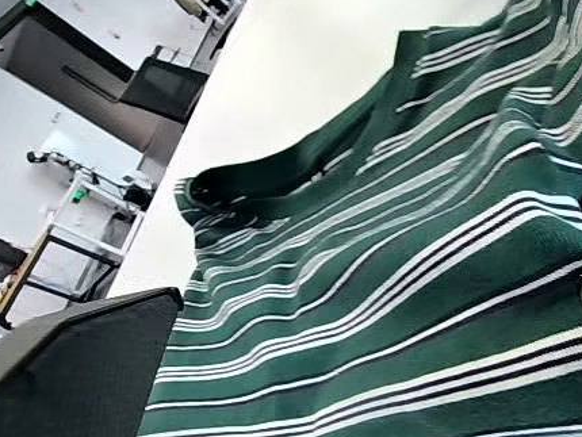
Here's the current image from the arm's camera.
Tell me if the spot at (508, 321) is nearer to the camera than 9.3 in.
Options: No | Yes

Yes

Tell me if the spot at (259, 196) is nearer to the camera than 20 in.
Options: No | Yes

Yes

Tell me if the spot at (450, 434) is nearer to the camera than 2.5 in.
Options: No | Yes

No

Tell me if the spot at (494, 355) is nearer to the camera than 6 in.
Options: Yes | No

Yes

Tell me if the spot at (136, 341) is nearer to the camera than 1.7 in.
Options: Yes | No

No

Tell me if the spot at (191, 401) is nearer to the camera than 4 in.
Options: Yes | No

No

